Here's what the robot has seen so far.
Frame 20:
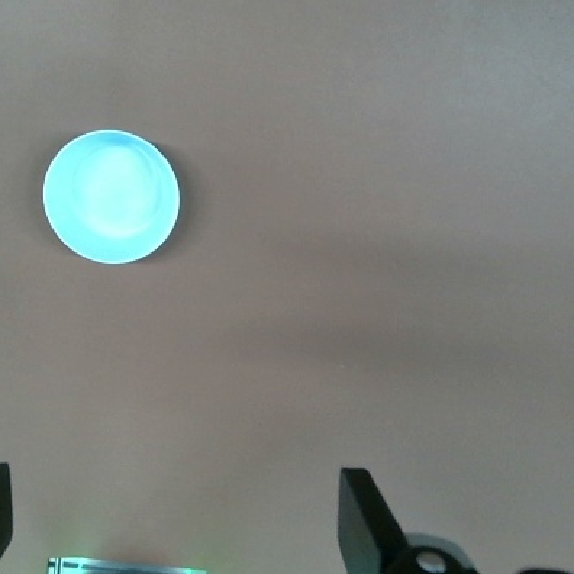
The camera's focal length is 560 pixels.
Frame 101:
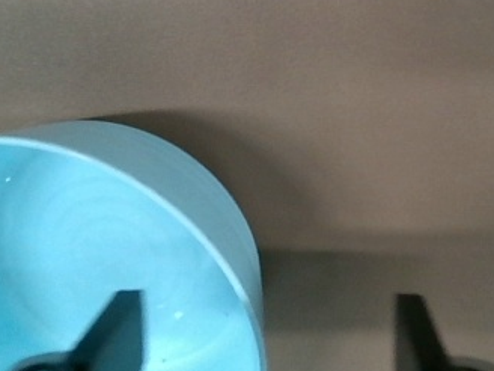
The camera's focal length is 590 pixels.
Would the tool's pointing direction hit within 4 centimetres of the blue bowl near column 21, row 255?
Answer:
No
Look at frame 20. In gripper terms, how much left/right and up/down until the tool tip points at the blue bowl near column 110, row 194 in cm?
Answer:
Correction is 8.7 centimetres left and 9.3 centimetres up.
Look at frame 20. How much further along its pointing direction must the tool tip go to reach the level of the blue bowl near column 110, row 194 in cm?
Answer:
It's 38.7 centimetres.
